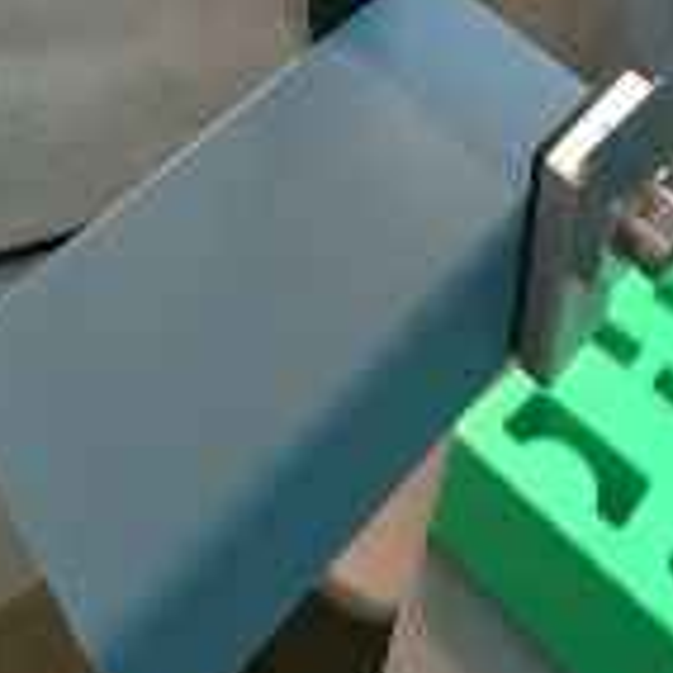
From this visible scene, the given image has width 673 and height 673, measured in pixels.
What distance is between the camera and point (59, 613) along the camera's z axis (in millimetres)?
280

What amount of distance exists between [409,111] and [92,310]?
0.181 feet

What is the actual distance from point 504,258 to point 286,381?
3.7 centimetres

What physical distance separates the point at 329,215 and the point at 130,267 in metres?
0.03

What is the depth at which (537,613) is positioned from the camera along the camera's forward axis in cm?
30.5

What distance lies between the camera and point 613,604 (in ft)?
0.91

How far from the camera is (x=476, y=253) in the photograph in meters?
0.11

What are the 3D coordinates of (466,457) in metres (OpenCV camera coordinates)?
(0.056, 0.039, 0.312)

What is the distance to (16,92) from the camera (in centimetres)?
43.2

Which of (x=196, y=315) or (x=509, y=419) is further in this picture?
(x=509, y=419)

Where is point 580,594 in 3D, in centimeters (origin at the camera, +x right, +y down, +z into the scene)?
(9.8, 7.8, 28.7)

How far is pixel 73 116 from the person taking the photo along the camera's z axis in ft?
1.47

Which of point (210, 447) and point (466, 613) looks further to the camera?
point (466, 613)

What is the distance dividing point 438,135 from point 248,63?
43.1 cm

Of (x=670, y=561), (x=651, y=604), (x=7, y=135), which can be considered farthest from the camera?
(x=7, y=135)

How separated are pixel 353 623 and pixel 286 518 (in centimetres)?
13.2

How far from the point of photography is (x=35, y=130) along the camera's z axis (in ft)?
1.43

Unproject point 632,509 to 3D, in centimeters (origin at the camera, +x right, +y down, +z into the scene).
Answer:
(13.4, 5.9, 32.2)

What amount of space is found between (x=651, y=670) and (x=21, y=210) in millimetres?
361

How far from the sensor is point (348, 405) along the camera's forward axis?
10.1cm

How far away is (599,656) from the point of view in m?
0.29

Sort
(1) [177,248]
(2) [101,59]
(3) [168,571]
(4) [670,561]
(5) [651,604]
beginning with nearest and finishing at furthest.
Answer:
(3) [168,571]
(1) [177,248]
(5) [651,604]
(4) [670,561]
(2) [101,59]
